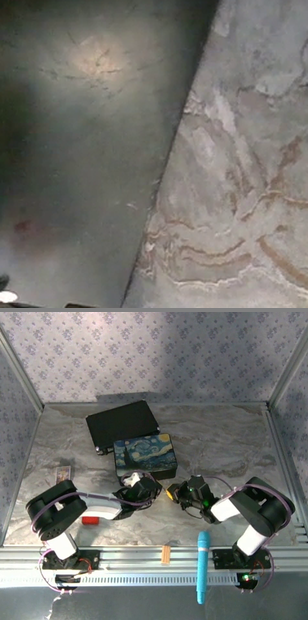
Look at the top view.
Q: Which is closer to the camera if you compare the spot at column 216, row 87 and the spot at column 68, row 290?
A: The spot at column 216, row 87 is closest.
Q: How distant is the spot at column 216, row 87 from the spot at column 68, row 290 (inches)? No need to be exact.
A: Best guess: 4 inches.
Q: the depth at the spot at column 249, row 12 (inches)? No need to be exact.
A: Approximately 3 inches.
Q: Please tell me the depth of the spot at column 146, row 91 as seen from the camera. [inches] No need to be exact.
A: The spot at column 146, row 91 sits about 4 inches away.
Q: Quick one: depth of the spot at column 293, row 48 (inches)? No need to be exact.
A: About 3 inches.
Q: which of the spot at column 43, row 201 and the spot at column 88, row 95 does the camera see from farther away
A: I'd go with the spot at column 43, row 201.
